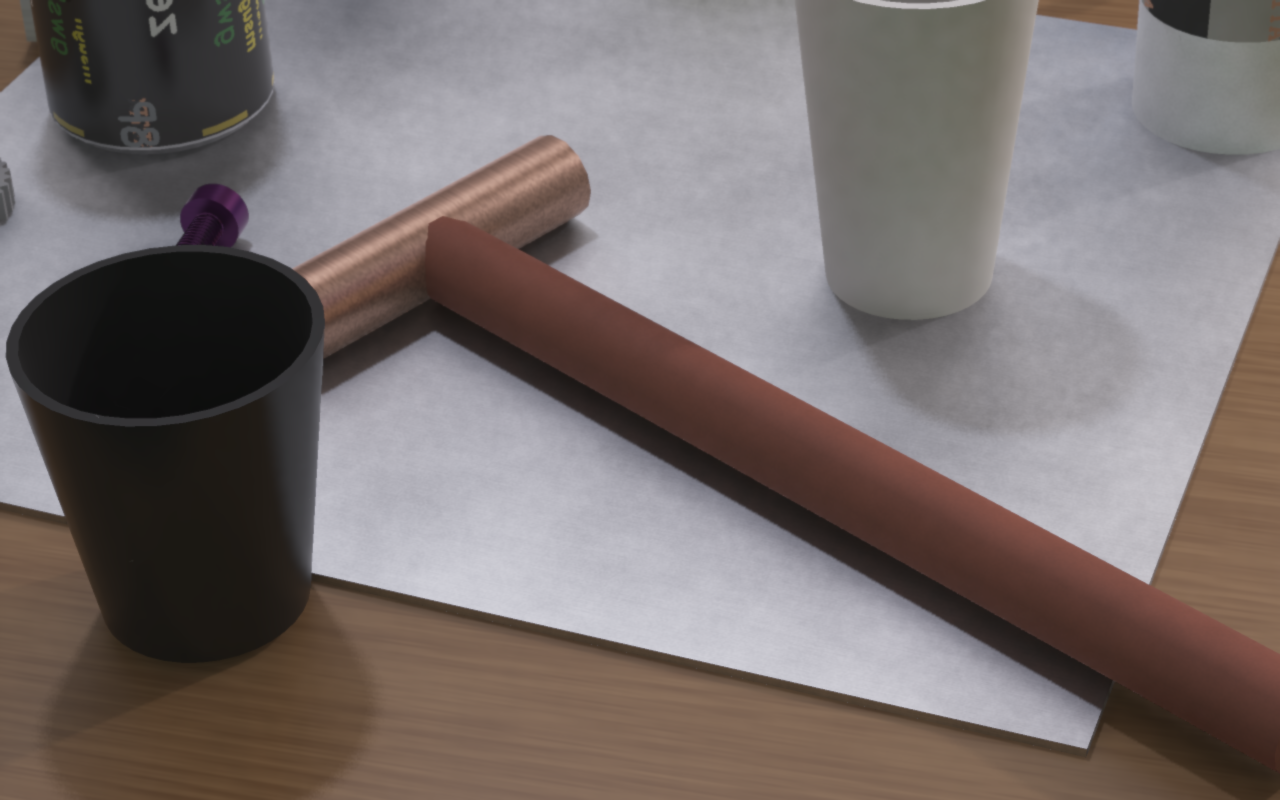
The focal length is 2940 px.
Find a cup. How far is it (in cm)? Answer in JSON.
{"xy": [188, 487], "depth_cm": 69.8}
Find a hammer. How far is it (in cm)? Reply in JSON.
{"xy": [785, 440], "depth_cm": 77.1}
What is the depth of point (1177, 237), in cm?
88.4
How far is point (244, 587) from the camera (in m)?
0.728
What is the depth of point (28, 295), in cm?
87.9
